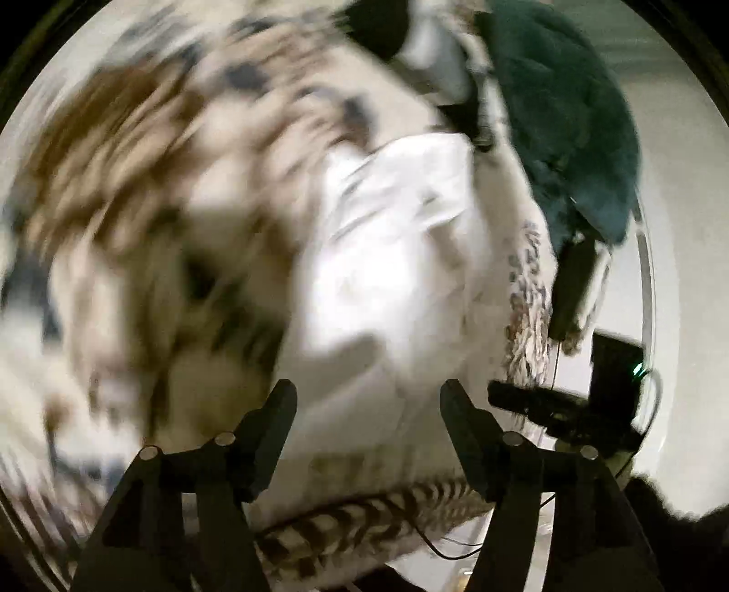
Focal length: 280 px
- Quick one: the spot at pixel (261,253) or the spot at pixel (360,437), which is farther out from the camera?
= spot at pixel (360,437)
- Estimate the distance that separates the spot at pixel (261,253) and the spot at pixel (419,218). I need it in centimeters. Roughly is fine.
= 16
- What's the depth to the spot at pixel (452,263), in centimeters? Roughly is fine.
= 30
